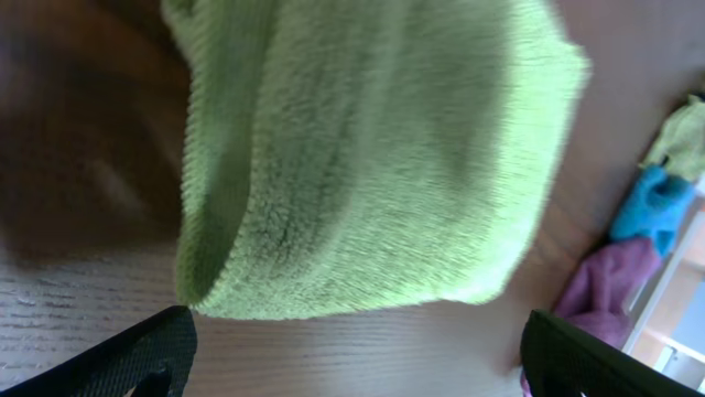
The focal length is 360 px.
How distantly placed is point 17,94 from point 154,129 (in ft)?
0.091

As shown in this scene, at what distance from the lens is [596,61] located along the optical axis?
0.829ft

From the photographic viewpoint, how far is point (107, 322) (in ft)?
0.355

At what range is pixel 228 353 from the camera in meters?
0.143

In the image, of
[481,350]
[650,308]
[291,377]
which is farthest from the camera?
[650,308]

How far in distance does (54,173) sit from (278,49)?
63 millimetres

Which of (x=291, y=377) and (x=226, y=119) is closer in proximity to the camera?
(x=226, y=119)

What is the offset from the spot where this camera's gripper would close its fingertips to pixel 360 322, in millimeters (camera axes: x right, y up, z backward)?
(4, -32, -96)

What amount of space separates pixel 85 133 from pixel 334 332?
0.448 ft

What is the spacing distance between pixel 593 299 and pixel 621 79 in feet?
0.745

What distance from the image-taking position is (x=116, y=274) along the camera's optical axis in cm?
10.5

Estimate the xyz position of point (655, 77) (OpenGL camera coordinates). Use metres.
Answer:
(0.296, 0.119, -0.348)

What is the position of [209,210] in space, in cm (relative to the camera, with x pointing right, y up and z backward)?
(-3.8, -0.3, -9.4)

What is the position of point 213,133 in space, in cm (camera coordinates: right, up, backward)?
(-3.6, 1.7, -9.1)

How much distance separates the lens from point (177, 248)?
0.372 feet

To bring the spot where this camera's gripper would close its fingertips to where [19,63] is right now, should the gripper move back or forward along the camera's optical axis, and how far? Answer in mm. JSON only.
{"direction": "back", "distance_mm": 18}

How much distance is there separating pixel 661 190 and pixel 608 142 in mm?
175

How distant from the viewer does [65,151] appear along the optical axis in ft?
0.286

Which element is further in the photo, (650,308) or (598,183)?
(650,308)

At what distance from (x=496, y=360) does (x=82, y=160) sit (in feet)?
1.252

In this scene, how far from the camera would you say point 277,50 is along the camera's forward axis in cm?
8.9

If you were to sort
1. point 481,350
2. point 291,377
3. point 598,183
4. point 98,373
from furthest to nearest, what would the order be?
point 598,183 → point 481,350 → point 291,377 → point 98,373

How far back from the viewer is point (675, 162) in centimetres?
44.5

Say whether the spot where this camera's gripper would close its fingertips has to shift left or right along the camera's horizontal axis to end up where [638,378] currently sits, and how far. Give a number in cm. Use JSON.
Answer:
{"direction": "right", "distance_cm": 4.8}

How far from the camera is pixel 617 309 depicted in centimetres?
38.7

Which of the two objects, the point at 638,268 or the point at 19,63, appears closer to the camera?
the point at 19,63

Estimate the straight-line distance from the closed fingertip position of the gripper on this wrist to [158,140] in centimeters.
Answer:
7.3
